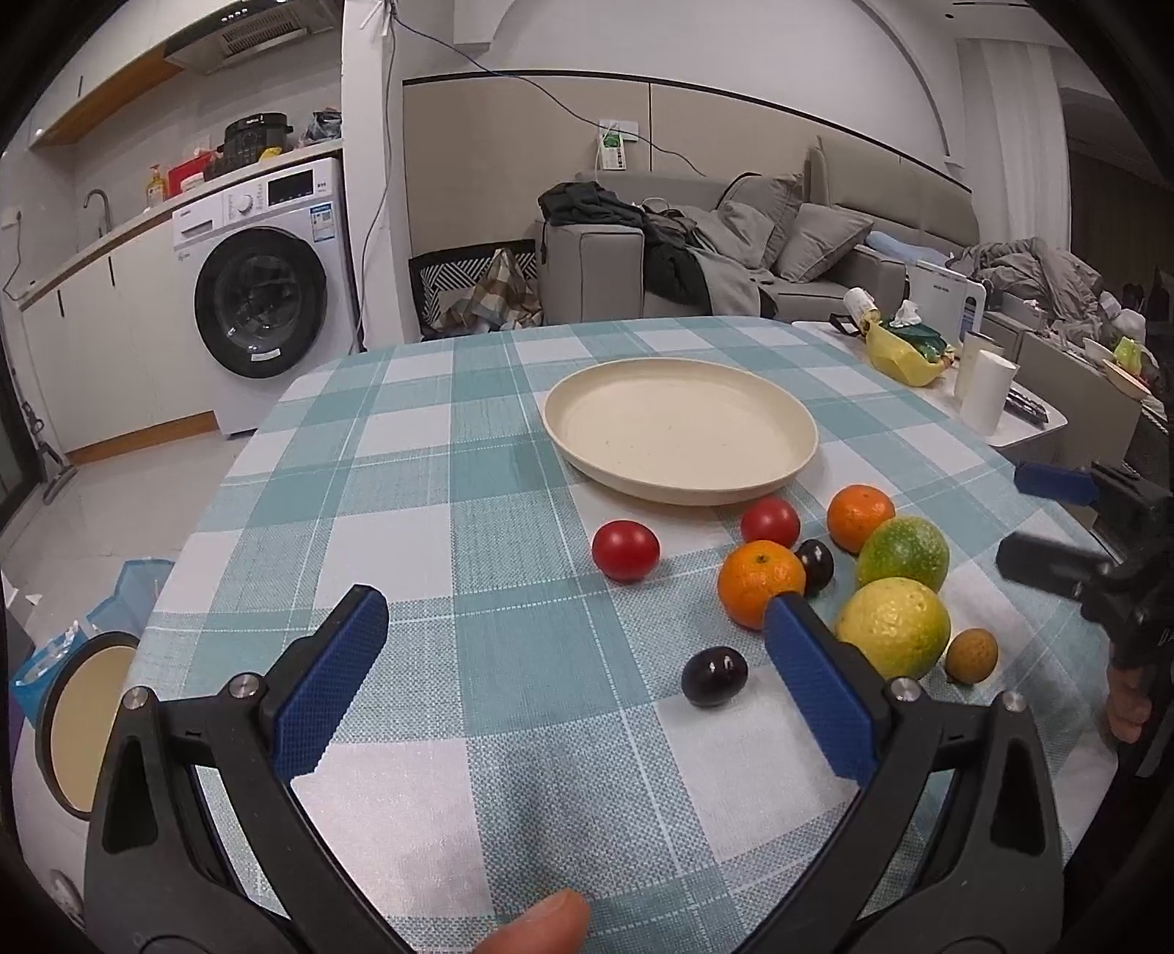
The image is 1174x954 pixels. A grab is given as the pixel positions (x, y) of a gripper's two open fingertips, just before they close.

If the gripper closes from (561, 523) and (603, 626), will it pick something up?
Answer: No

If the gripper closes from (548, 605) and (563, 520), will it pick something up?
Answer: No

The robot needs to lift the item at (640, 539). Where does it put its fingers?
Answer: [[575, 559], [676, 563]]

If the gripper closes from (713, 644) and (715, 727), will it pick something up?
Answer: Yes

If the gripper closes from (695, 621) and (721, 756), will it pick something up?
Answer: Yes

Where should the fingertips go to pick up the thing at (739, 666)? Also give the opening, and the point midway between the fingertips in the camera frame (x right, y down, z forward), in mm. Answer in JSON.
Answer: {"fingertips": [[707, 641], [718, 729]], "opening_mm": 43, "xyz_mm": [56, 91, 162]}

